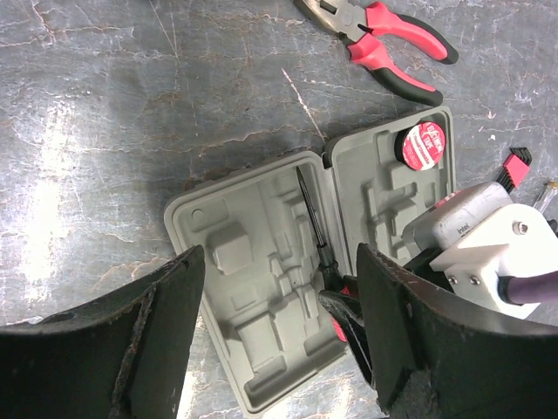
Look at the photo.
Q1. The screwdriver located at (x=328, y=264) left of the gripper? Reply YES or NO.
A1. NO

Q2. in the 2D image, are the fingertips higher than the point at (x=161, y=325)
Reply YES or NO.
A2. YES.

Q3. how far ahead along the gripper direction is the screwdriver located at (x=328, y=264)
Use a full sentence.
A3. Ignoring sideways offset, the screwdriver located at (x=328, y=264) is ahead of the fingertips along the gripper's axis by 7.3 cm.

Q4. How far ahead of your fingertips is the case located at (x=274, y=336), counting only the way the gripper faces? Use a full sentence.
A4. The forward offset of the case located at (x=274, y=336) from the gripper's fingertips along the gripper's pointing direction is 3.2 cm.

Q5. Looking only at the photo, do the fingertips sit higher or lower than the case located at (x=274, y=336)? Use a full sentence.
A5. The fingertips are higher in the photo.

